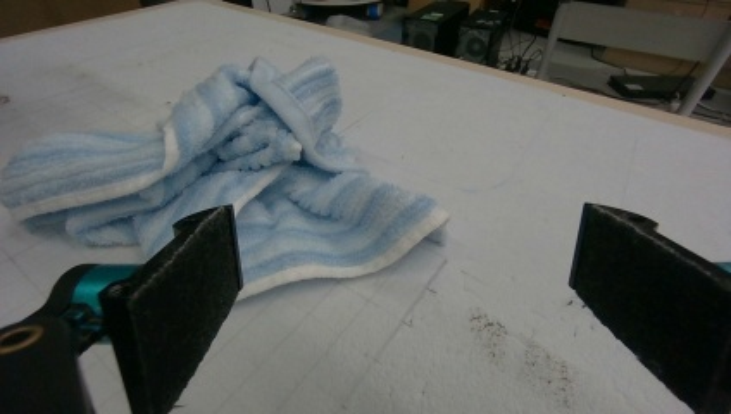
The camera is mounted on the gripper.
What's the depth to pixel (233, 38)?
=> 472 mm
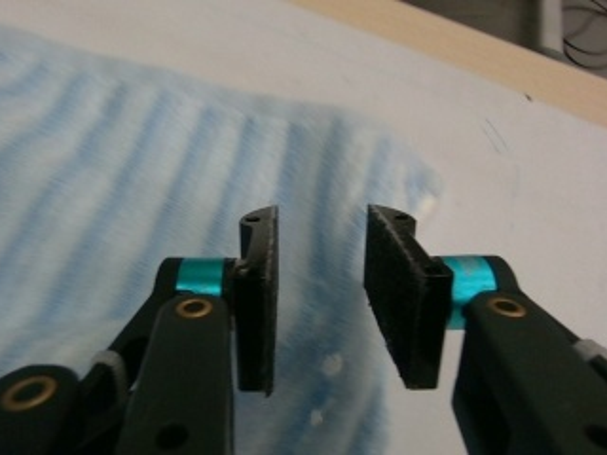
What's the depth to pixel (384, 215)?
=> 96 mm
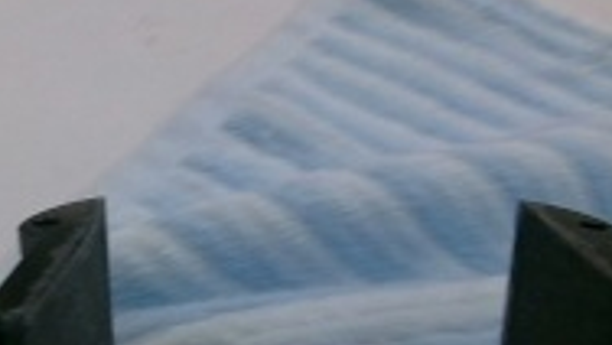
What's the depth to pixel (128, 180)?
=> 176 mm
